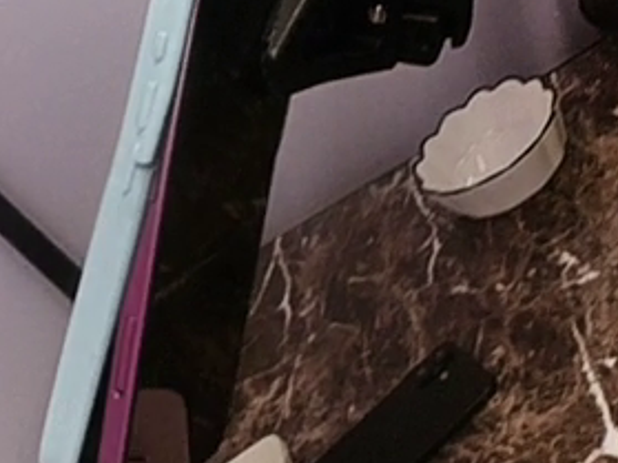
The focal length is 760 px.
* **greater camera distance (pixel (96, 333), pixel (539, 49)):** pixel (539, 49)
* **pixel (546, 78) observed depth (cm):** 69.7
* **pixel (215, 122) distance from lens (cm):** 18.0
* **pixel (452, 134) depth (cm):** 65.6
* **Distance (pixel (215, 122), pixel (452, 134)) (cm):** 50.2
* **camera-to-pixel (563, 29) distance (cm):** 73.2
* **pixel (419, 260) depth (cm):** 63.8
